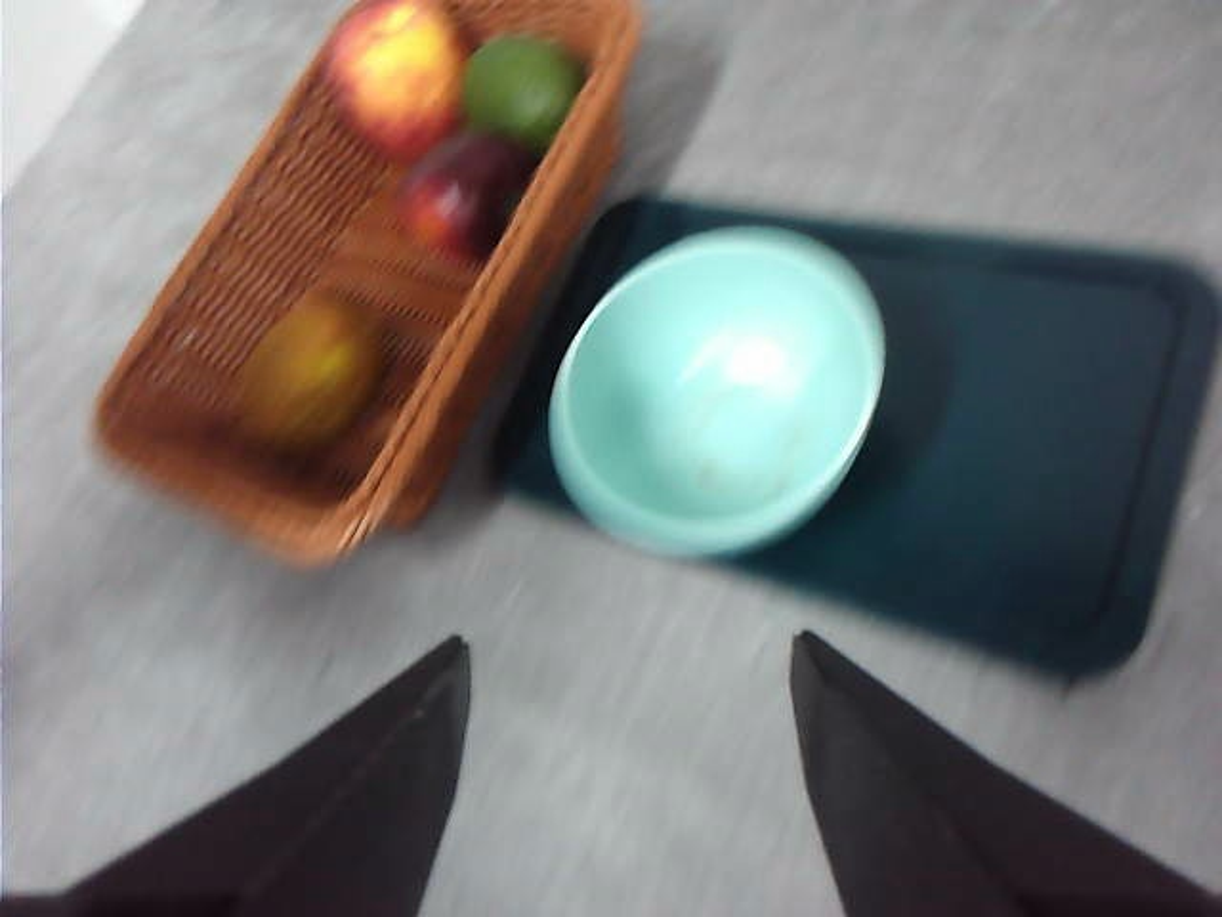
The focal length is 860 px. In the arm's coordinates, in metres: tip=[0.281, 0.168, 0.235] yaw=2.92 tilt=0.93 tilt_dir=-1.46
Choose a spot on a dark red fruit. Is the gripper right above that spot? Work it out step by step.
Dark red fruit: at (463, 191)
Spot straight below the gripper: (870, 813)
Offset right in the image ~ -0.139 m
Offset up in the image ~ 0.260 m
Image right, in the arm's axes = (cos(yaw), sin(yaw)) = (cos(2.92), sin(2.92)) = (-0.976, 0.220)
Image up, in the arm's axes = (-sin(yaw), cos(yaw)) = (-0.220, -0.976)
Move = offset right * image right + offset up * image up = -0.139 * (-0.976, 0.220) + 0.260 * (-0.220, -0.976) = (0.078, -0.284) m
Goal = tip + move = (0.281, 0.168) + (0.078, -0.284) = (0.359, -0.116) m
Distance to move = sqrt(0.078**2 + (-0.284)**2) = 0.295 m
Lined up (within 0.02 m)? 0.295 >= 0.02, so no
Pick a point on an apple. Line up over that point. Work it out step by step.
Apple: at (398, 67)
Spot straight below the gripper: (870, 813)
Offset right in the image ~ -0.177 m
Offset up in the image ~ 0.345 m
Image right, in the arm's axes = (cos(yaw), sin(yaw)) = (cos(2.92), sin(2.92)) = (-0.976, 0.220)
Image up, in the arm's axes = (-sin(yaw), cos(yaw)) = (-0.220, -0.976)
Move = offset right * image right + offset up * image up = -0.177 * (-0.976, 0.220) + 0.345 * (-0.220, -0.976) = (0.097, -0.376) m
Goal = tip + move = (0.281, 0.168) + (0.097, -0.376) = (0.378, -0.208) m
Distance to move = sqrt(0.097**2 + (-0.376)**2) = 0.388 m
Lined up already (within 0.02 m)? 0.388 >= 0.02, so no
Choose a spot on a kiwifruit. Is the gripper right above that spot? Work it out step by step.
Kiwifruit: at (306, 369)
Spot straight below the gripper: (870, 813)
Offset right in the image ~ -0.222 m
Offset up in the image ~ 0.191 m
Image right, in the arm's axes = (cos(yaw), sin(yaw)) = (cos(2.92), sin(2.92)) = (-0.976, 0.220)
Image up, in the arm's axes = (-sin(yaw), cos(yaw)) = (-0.220, -0.976)
Move = offset right * image right + offset up * image up = -0.222 * (-0.976, 0.220) + 0.191 * (-0.220, -0.976) = (0.175, -0.235) m
Goal = tip + move = (0.281, 0.168) + (0.175, -0.235) = (0.456, -0.067) m
Distance to move = sqrt(0.175**2 + (-0.235)**2) = 0.293 m
Lined up (within 0.02 m)? 0.293 >= 0.02, so no
